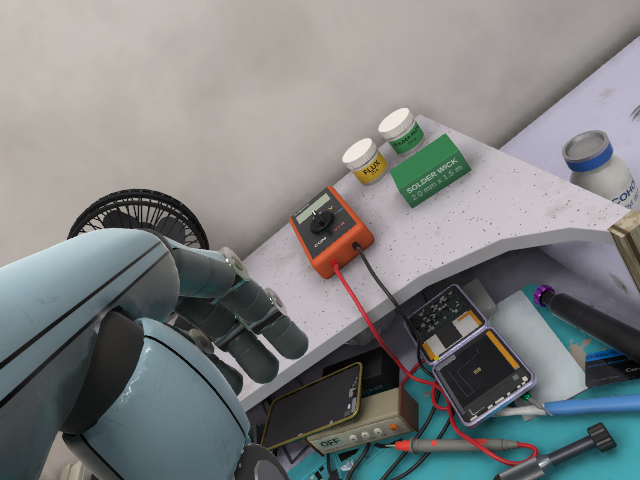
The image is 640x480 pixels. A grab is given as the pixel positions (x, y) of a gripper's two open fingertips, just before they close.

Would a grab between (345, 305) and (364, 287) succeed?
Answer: Yes

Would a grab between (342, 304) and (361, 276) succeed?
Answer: Yes

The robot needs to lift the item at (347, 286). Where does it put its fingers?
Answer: [[343, 300], [363, 284]]

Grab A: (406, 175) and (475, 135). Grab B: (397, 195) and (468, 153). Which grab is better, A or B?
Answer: B

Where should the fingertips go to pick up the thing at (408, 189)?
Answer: [[397, 193], [470, 157]]

